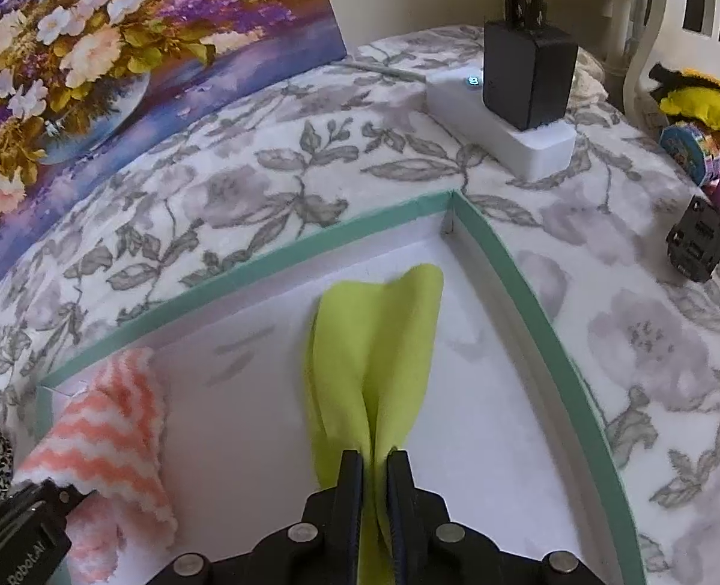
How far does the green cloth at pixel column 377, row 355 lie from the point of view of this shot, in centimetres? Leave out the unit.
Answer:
14.9
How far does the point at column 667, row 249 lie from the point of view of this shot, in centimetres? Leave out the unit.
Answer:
15.5
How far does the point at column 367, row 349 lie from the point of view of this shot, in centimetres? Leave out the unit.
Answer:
15.4
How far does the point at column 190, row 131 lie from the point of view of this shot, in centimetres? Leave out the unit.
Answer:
34.1
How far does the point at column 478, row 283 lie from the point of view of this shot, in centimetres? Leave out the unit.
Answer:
17.4
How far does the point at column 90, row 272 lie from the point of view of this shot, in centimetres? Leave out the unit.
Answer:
26.1
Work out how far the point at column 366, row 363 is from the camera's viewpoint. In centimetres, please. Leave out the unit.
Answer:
14.9
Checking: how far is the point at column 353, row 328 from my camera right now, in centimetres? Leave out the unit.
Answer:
16.5
